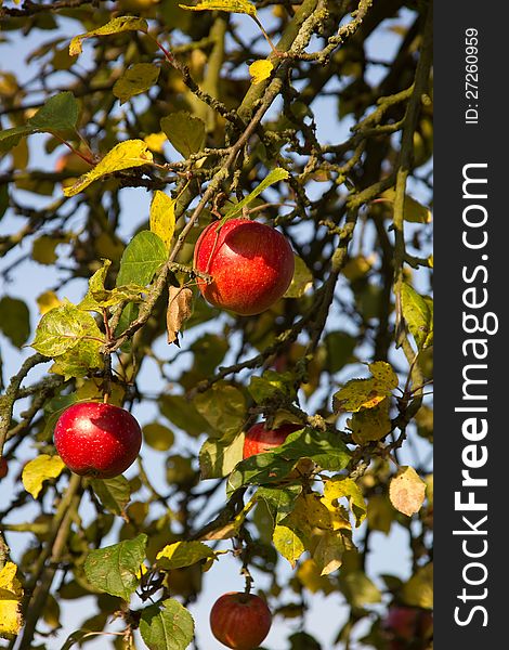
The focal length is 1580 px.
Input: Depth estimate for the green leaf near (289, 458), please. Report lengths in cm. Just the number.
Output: 116.7
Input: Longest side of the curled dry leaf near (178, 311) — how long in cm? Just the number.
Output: 3.9
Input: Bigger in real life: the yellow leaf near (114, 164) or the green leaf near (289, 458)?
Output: green leaf
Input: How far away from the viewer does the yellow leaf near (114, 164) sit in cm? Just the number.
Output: 111.2
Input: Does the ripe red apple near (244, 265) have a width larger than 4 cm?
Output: Yes
